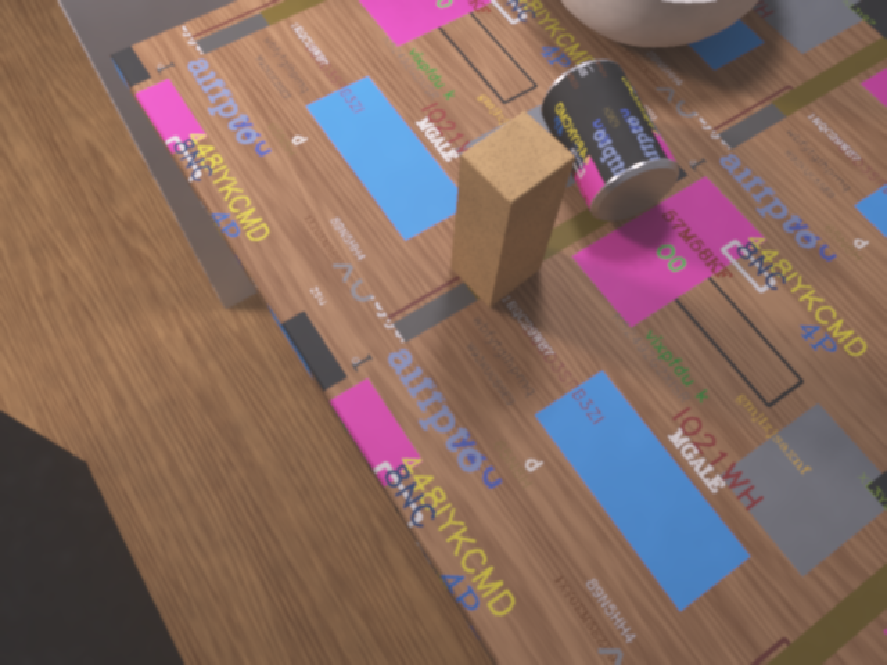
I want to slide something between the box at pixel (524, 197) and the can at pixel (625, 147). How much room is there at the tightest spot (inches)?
2 inches.

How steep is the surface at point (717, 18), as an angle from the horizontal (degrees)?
82 deg.

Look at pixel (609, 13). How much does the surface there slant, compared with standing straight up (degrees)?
10 deg.

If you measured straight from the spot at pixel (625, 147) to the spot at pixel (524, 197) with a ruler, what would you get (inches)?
6 inches.

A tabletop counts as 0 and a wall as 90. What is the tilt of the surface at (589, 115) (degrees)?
33 deg.

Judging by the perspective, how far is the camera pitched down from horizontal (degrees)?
66 deg.

